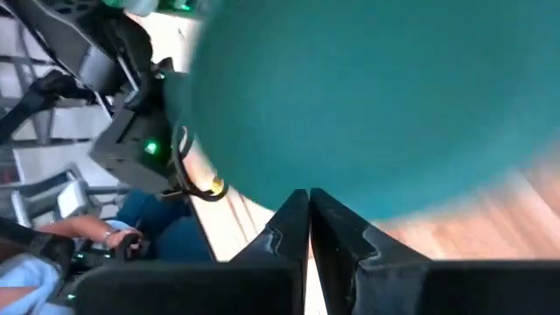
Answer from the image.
What is the distance between the camera and point (471, 222)?
A: 2.3 in
B: 1.1 in
C: 9.8 in
D: 4.8 in
C
Which is nearest the camera out of point (238, 246) and point (145, 78)?
A: point (145, 78)
B: point (238, 246)
A
Tell me the distance from the camera to point (51, 41).
A: 5.5 in
B: 10.4 in
C: 2.9 in
D: 1.5 in
B
